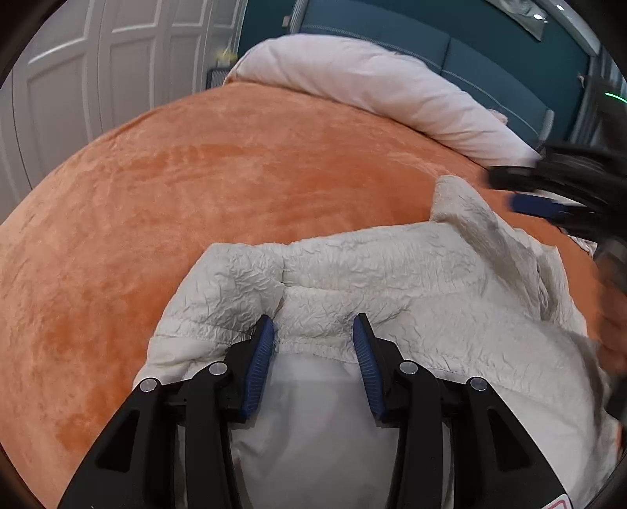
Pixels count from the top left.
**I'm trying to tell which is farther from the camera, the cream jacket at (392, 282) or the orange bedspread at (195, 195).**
orange bedspread

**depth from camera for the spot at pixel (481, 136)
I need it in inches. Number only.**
19.7

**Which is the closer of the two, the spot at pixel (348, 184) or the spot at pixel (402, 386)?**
spot at pixel (402, 386)

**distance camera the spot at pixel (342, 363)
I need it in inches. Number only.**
4.7

